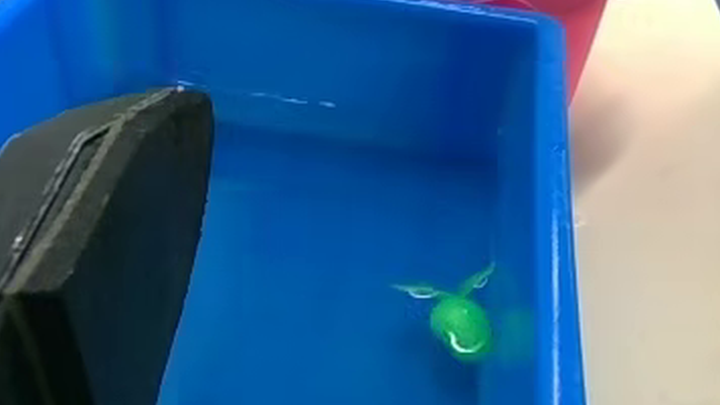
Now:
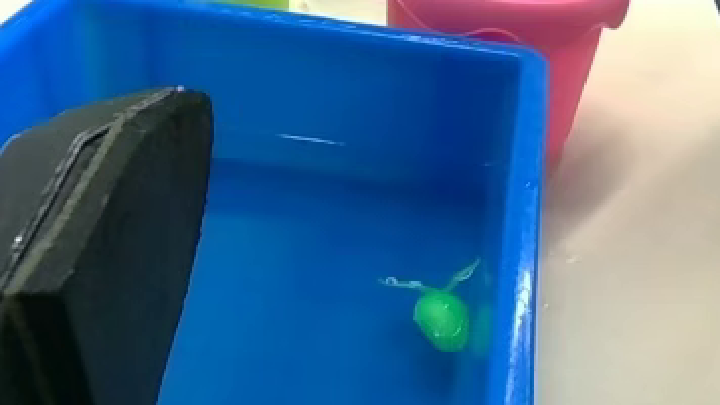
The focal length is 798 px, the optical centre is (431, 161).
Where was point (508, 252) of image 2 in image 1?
[540, 213]
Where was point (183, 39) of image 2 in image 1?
[195, 3]
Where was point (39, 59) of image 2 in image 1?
[51, 22]
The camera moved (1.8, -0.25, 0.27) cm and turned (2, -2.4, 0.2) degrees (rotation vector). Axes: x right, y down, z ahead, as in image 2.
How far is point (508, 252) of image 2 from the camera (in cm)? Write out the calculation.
Match in image 1: (540, 213)
Lens distortion: small
Corrected for the turn = (540, 213) rotated by (-2, 2.4, -0.2) degrees = (575, 241)
Parallax in x = 575 - 508 = 67 px
Pixels from centre = 575 - 431 = 144 px
Depth = (focal length * move right - pixels from centre * move ahead) / parallax = (798 * 1.8 - 144 * 0.27) / 67 = (1436.4 - 38.88) / 67 = 1397.52 / 67 = 20.9 cm
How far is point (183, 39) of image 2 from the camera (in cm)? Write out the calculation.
Match in image 1: (195, 3)
Lens distortion: small
Corrected for the turn = (195, 3) rotated by (-2, 2.4, -0.2) degrees = (232, 34)
Parallax in x = 232 - 183 = 49 px
Pixels from centre = 232 - 431 = -199 px
Depth = (focal length * move right - pixels from centre * move ahead) / parallax = (798 * 1.8 - (-199) * 0.27) / 49 = (1436.4 - (-53.73)) / 49 = 1490.13 / 49 = 30.4 cm
